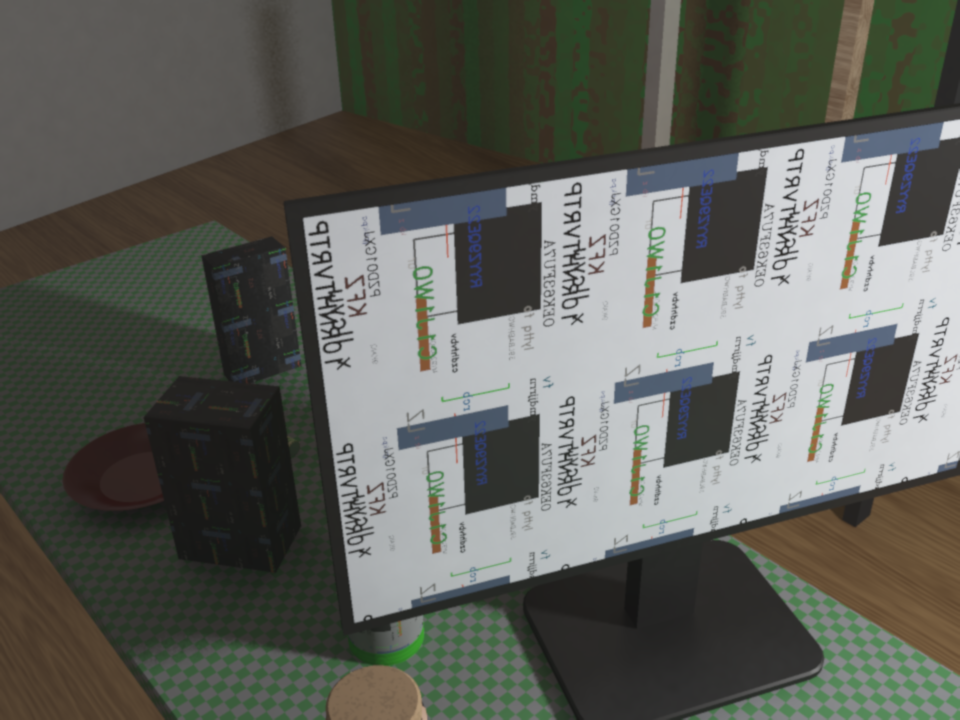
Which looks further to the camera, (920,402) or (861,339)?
(920,402)

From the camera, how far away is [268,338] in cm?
120.2

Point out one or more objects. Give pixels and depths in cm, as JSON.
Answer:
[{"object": "monitor", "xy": [631, 388], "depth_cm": 70.2}]

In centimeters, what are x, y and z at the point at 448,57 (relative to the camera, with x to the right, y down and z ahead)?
(-13.6, -131.1, 430.9)

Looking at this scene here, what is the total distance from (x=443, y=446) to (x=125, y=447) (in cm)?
55.8

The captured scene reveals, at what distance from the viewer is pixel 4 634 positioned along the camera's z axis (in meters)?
2.037

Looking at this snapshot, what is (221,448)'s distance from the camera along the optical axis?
0.866 m

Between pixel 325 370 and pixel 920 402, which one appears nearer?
pixel 325 370

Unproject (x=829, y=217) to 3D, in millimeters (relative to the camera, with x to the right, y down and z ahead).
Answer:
(240, -98, 681)

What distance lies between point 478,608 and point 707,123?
3.070 meters

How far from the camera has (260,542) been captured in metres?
0.918

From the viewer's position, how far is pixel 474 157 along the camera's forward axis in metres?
4.302

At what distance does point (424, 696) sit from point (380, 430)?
0.280 meters

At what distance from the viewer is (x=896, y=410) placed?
2.639ft

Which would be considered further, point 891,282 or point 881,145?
point 891,282

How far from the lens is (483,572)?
2.450 feet

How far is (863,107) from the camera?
3249 mm

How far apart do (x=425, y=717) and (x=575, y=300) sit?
0.290m
